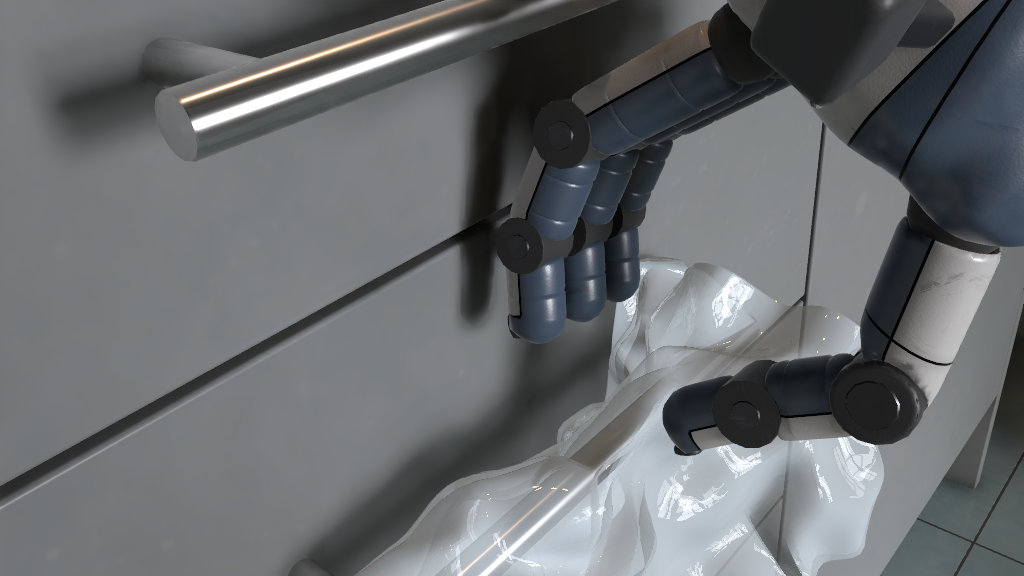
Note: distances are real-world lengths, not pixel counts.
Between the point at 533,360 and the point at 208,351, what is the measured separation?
12.7cm

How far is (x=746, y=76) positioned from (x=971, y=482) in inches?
44.20

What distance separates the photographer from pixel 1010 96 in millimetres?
172

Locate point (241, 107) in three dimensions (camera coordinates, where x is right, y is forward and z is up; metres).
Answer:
(-0.043, 0.145, 0.029)

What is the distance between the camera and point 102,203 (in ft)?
0.58

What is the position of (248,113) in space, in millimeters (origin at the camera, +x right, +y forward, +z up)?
(-42, 146, 28)

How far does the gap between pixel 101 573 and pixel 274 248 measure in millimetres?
82

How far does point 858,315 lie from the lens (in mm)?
571

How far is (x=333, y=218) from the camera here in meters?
0.22

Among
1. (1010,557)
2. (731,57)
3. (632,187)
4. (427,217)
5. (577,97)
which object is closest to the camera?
(731,57)

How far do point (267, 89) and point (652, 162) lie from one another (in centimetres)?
15.0

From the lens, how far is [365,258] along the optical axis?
23.5 cm

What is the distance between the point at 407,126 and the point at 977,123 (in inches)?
5.15

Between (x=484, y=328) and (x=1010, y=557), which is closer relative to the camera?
(x=484, y=328)

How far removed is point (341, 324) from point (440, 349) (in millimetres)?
42

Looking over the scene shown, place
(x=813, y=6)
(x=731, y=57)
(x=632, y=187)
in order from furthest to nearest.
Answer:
(x=632, y=187), (x=731, y=57), (x=813, y=6)

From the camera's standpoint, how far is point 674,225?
356mm

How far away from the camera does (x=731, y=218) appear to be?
393 mm

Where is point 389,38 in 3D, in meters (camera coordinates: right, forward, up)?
(-0.022, 0.166, 0.046)

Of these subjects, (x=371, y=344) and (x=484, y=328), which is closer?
(x=371, y=344)

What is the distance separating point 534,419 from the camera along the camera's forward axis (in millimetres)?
319

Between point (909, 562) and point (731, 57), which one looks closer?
point (731, 57)

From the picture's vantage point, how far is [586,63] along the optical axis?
283 mm
